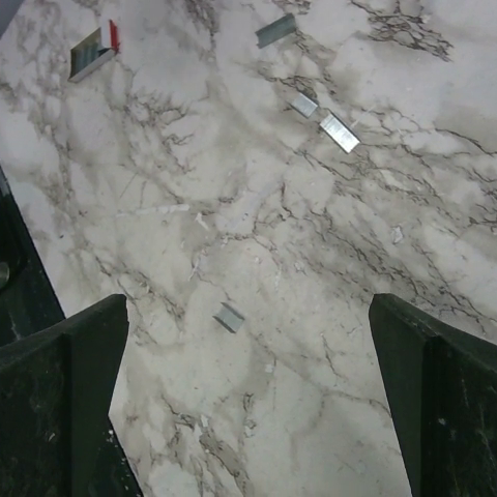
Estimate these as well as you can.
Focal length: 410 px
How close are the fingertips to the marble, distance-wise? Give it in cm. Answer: About 23.2 cm.
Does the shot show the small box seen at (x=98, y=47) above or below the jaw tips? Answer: Above.
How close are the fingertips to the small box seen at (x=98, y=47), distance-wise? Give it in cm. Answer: About 41.7 cm.
